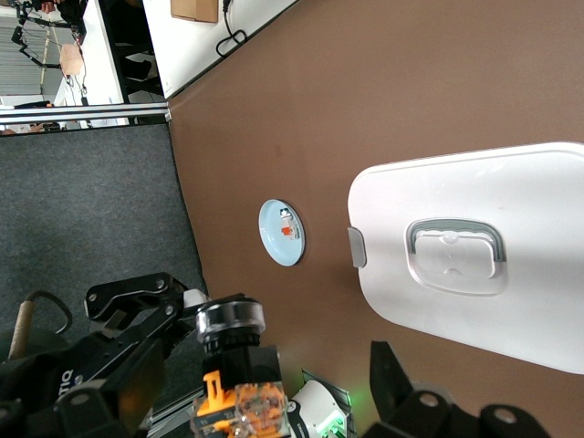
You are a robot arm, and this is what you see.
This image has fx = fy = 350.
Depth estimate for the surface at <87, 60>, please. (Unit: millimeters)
The camera is 2199 millimeters from the surface at <87, 60>.
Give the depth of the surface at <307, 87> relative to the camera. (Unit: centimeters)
Approximately 76.5 centimeters.
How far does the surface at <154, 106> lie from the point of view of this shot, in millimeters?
1350 millimeters.
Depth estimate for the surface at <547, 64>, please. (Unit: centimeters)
The depth is 43.5 centimeters.
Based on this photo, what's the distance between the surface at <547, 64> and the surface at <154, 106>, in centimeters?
Somewhere around 127.4 centimeters.
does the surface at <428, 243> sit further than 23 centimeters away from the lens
yes
